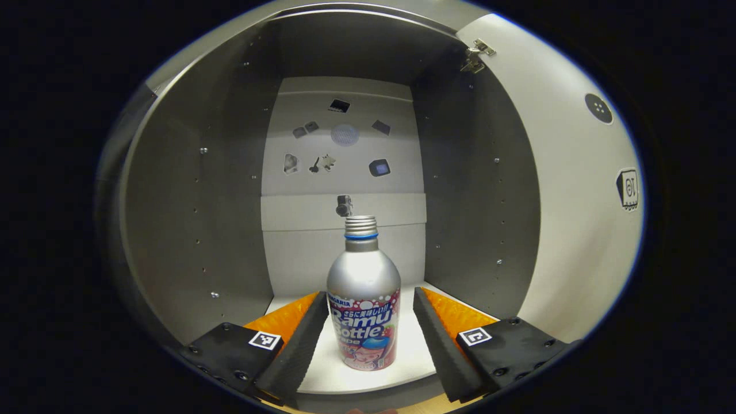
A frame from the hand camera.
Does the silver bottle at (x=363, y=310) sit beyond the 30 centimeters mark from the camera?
No
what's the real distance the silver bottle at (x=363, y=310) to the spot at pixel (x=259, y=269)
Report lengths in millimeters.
261 millimeters
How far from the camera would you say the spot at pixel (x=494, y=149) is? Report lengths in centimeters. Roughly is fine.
21 centimeters
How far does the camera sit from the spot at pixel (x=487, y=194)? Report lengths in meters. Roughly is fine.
0.24 meters
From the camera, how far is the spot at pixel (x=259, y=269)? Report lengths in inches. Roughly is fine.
11 inches
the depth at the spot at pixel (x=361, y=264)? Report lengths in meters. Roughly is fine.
0.13 meters
